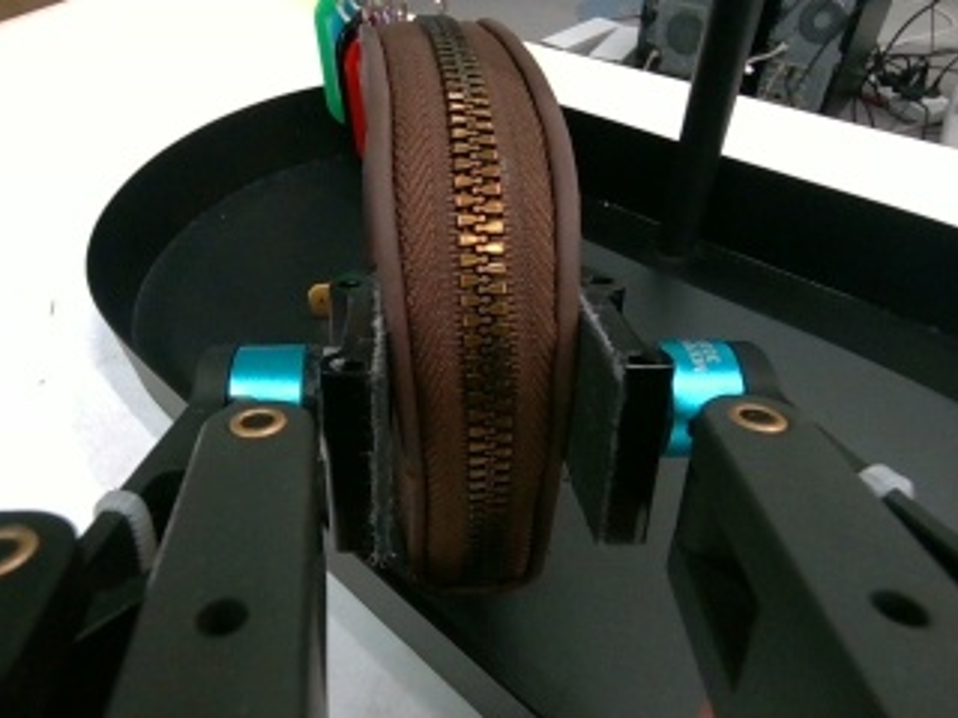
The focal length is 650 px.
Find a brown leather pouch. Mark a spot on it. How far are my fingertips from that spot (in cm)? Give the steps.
Where the fingertips would meet: at (469, 408), depth ≈ 11.2 cm
Brown leather pouch: at (468, 154), depth ≈ 9.2 cm
Ahead = object depth − fingertip depth = 9.2 − 11.2 = -2.0 cm
Right of the fingertips ≈ -0.2 cm
Down from the fingertips ≈ -3.7 cm
Straight-line distance = √(ahead² + right² + down²) = √((-2.0)² + (-0.2)² + (-3.7)²) = 4.2 cm
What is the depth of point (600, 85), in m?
0.322
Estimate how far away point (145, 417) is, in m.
0.175
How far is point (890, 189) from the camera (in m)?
0.241
